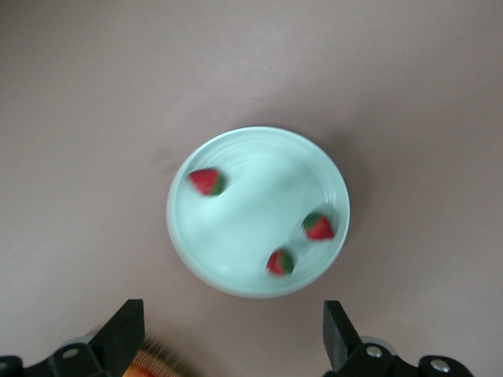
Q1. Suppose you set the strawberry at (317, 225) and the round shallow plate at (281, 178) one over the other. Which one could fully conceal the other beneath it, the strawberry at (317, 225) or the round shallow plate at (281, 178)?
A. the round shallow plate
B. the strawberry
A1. A

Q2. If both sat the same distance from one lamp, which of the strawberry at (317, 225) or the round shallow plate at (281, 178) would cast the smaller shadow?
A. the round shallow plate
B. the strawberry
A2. B

